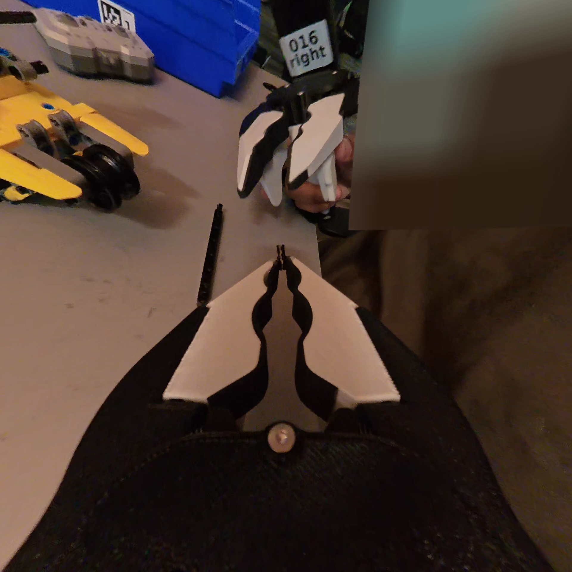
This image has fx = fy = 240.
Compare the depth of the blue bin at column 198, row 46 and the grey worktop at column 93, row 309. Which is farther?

the blue bin

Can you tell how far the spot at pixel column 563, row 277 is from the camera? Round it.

14 centimetres

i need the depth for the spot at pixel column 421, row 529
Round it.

4 centimetres

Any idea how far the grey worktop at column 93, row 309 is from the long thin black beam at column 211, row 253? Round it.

9 centimetres

